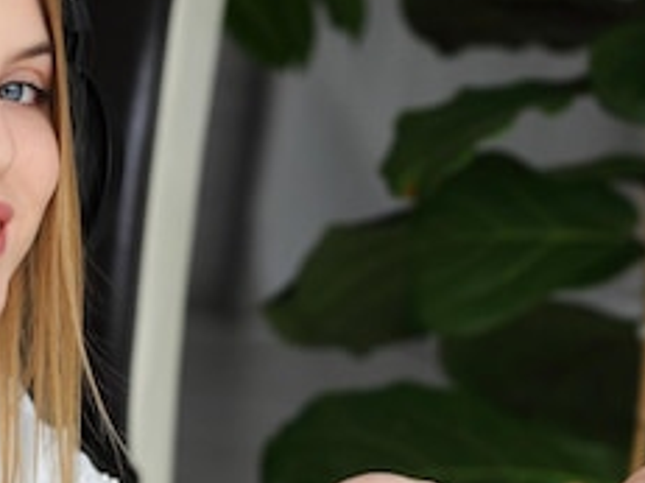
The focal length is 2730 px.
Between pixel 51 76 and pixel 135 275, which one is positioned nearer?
pixel 51 76

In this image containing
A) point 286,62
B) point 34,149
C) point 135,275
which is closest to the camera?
point 34,149

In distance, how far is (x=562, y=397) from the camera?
225 centimetres

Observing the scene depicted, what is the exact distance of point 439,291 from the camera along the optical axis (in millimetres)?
2085

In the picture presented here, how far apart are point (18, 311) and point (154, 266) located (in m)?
0.67

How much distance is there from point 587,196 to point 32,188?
0.97 metres

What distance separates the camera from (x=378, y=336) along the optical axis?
7.42 feet

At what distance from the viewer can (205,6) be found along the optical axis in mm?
2061

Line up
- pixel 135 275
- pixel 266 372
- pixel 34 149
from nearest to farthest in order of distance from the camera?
1. pixel 34 149
2. pixel 135 275
3. pixel 266 372

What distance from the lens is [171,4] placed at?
6.60 ft

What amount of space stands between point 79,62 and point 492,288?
0.83 meters

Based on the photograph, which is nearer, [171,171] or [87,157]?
[87,157]

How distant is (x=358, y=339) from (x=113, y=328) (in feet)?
1.22

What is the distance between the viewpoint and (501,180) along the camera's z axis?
2.15m

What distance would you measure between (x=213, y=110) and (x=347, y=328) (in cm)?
306

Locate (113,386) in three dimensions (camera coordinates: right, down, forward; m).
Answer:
(-0.14, 0.10, 1.86)

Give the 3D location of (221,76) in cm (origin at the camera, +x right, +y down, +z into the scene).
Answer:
(-20, -32, 537)

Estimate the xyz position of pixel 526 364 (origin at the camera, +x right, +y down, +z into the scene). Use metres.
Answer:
(0.17, 0.10, 2.27)

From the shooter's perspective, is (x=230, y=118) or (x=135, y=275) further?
(x=230, y=118)

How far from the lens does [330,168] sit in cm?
540

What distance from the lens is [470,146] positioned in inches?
81.4

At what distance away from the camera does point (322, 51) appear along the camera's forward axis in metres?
5.34

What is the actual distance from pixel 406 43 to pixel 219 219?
0.50 m
